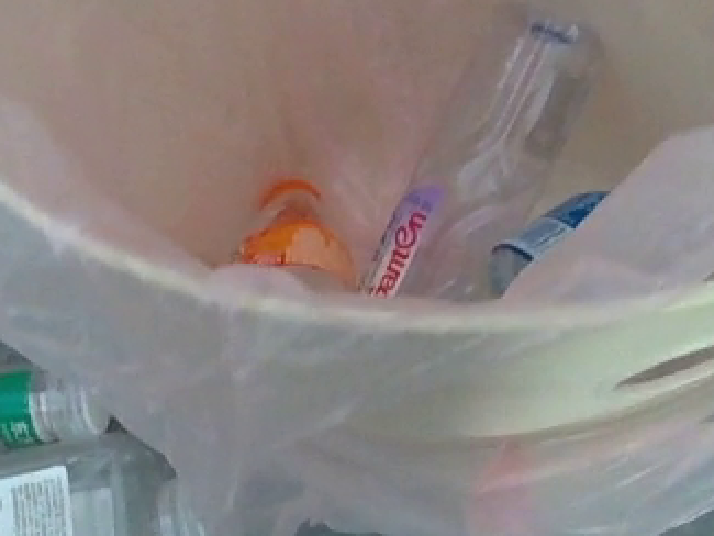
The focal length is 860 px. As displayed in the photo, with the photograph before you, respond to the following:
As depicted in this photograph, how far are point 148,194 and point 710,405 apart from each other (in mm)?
227

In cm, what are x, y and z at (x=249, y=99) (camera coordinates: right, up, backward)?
(-5.0, 7.8, -39.4)

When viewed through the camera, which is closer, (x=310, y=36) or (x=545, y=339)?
(x=545, y=339)

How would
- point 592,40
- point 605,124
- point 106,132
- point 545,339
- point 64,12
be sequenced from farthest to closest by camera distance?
1. point 605,124
2. point 592,40
3. point 106,132
4. point 64,12
5. point 545,339

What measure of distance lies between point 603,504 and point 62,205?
122mm

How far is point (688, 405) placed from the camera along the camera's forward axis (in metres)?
0.175

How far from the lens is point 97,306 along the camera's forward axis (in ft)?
0.448

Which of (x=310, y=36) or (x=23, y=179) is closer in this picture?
(x=23, y=179)

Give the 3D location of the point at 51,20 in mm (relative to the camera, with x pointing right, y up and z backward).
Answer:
(-93, 75, -252)

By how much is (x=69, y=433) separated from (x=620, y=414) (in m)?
0.288

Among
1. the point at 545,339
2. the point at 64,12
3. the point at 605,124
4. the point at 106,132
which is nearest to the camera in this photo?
the point at 545,339

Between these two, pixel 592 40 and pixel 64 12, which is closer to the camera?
pixel 64 12

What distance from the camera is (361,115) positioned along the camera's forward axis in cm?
43.1

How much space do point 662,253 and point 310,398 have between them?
5.7cm

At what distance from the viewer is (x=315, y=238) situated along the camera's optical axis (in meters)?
0.381

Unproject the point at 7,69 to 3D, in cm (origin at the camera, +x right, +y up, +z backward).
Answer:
(-9.3, 5.3, -22.0)

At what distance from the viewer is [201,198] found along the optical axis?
15.04 inches

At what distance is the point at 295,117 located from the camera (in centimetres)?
42.5

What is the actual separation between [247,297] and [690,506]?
0.104 meters

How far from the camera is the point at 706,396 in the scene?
0.173 meters

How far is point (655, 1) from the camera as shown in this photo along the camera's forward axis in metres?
0.332

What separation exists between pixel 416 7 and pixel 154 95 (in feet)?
0.417

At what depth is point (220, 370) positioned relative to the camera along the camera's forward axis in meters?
0.137
